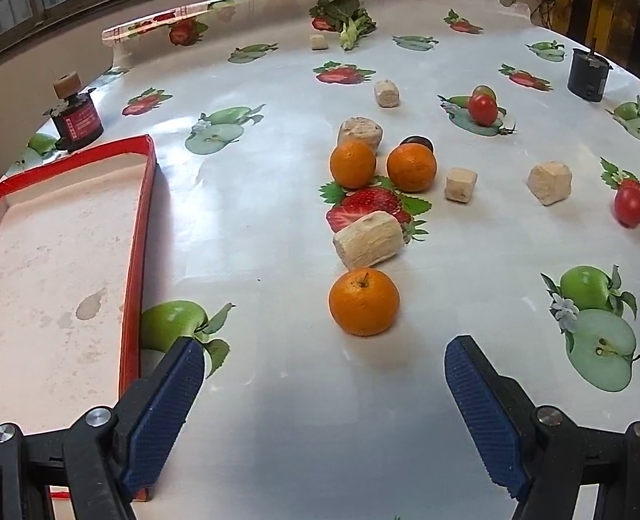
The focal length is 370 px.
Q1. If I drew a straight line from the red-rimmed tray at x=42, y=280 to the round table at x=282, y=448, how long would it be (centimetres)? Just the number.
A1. 21.9

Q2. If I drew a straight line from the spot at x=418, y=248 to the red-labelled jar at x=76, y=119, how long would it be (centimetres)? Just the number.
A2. 40.0

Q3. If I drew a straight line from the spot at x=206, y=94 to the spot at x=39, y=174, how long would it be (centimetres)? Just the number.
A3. 22.7

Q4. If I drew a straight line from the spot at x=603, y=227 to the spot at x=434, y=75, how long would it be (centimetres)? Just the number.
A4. 29.1

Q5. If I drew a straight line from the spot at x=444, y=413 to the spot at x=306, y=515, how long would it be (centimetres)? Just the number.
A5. 8.1

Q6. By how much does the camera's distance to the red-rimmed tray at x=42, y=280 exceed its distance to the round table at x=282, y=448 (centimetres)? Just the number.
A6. 6.9

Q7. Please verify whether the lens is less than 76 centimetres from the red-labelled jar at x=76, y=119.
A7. yes

